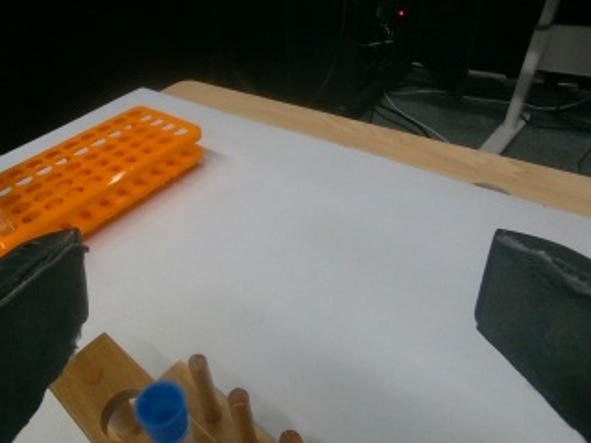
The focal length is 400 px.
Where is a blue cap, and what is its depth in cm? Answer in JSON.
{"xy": [159, 405], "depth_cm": 13.2}
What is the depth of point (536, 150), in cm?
145.2
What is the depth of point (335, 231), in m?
0.364
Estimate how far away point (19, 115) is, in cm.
112.0
